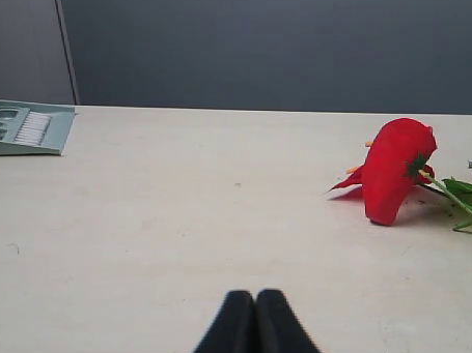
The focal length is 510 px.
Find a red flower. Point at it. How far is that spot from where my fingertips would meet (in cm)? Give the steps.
Where the fingertips would meet: at (255, 329), depth ~ 12.0 cm
Red flower: at (403, 146), depth ~ 41.6 cm
Ahead = object depth - fingertip depth = 41.6 - 12.0 = 29.6 cm
Right of the fingertips ~ 12.4 cm
Down from the fingertips ~ -7.0 cm
Distance = sqrt(ahead**2 + right**2 + down**2) = sqrt(29.6**2 + 12.4**2 + (-7.0)**2) = 32.8 cm
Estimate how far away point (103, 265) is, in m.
0.401
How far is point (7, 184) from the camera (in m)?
0.505
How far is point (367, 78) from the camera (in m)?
0.872
